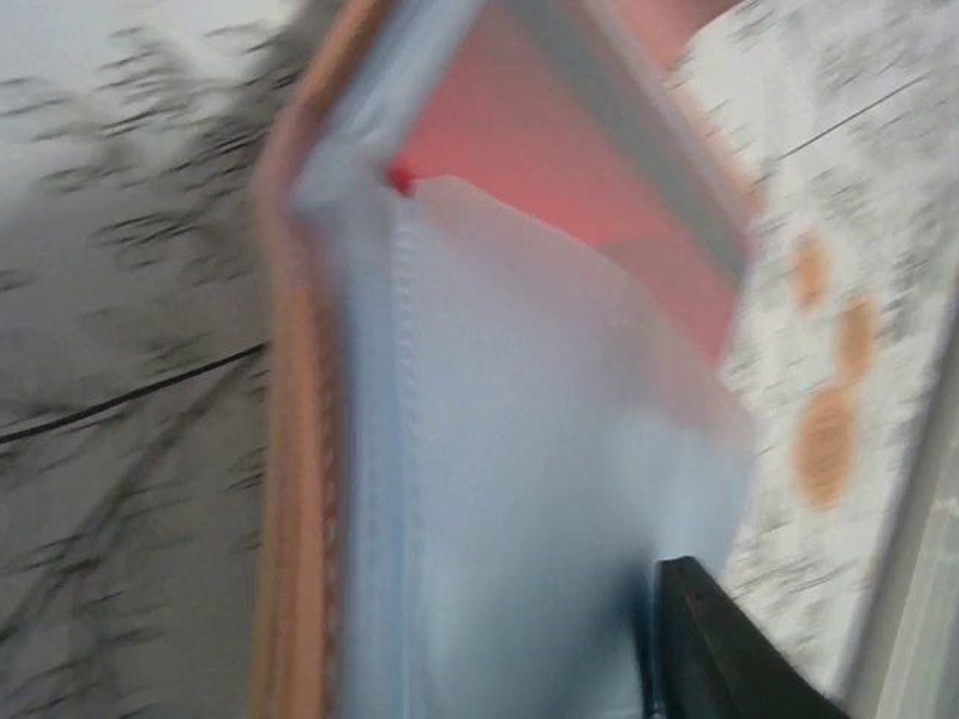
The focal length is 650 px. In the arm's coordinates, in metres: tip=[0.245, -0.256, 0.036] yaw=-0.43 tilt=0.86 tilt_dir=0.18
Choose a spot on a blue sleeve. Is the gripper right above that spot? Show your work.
Blue sleeve: at (501, 448)
Spot straight below the gripper: (583, 592)
Gap right in the image ≈ -0.013 m
Gap up in the image ≈ 0.021 m
Image right, in the arm's axes = (cos(yaw), sin(yaw)) = (cos(-0.43), sin(-0.43)) = (0.909, -0.417)
Image up, in the arm's axes = (-sin(yaw), cos(yaw)) = (0.417, 0.909)
Move = gap right × image right + gap up × image up = -0.013 × (0.909, -0.417) + 0.021 × (0.417, 0.909) = (-0.003, 0.025) m
Goal = tip + move = (0.245, -0.256) + (-0.003, 0.025) = (0.242, -0.231) m
Length of the move = √((-0.003)² + 0.025²) = 0.025 m
Lined up (within 0.02 m)? 0.025 ≥ 0.02, so no
